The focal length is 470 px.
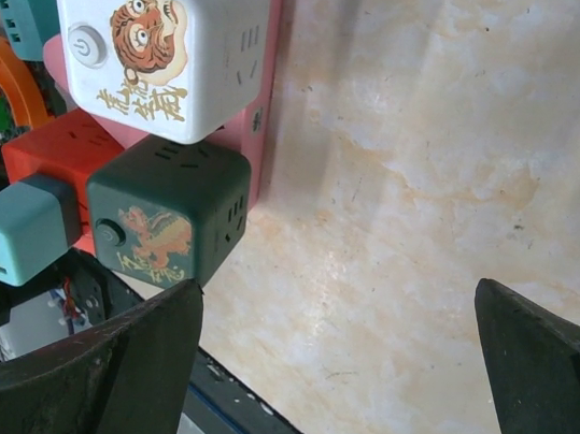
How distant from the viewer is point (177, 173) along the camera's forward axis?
220 millimetres

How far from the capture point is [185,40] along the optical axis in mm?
158

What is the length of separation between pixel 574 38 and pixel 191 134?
141 millimetres

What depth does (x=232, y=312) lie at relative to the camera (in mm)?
375

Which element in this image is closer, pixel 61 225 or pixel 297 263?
pixel 61 225

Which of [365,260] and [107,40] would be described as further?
[365,260]

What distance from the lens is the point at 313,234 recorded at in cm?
27.7

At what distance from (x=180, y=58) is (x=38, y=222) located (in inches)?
5.24

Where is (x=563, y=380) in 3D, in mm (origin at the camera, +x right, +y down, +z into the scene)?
(53, 32, 83)

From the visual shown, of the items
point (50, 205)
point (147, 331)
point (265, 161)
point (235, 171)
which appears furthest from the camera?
point (265, 161)

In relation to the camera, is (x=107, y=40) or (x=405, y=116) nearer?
(x=107, y=40)

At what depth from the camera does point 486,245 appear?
203 mm

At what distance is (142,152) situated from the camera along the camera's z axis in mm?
229

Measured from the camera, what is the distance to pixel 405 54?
19.5 centimetres

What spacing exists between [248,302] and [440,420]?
16.0 centimetres

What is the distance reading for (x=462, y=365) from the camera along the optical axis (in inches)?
9.46

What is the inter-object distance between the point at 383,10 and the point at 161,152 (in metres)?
0.120

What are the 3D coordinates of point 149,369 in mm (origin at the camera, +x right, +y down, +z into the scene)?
(-32, 35, 111)

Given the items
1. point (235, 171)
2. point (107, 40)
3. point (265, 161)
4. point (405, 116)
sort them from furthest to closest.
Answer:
point (265, 161)
point (235, 171)
point (405, 116)
point (107, 40)

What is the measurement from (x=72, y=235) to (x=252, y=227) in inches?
4.07

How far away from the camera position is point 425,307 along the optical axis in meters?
0.242

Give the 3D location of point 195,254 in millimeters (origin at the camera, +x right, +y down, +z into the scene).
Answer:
(-41, 17, 213)

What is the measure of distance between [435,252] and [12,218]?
0.204 m
